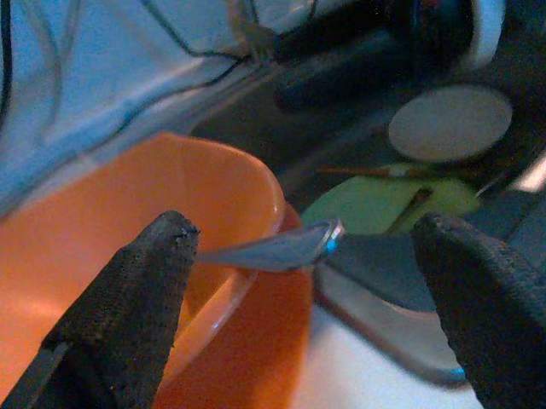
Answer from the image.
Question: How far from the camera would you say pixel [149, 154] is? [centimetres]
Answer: 24.6

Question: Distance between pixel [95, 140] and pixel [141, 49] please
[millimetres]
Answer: 135

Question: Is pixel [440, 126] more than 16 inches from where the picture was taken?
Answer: Yes.

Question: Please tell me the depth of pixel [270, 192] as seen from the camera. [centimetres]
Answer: 16.6

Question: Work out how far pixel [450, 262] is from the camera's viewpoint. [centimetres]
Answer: 8.3

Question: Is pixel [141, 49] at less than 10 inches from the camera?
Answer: No.

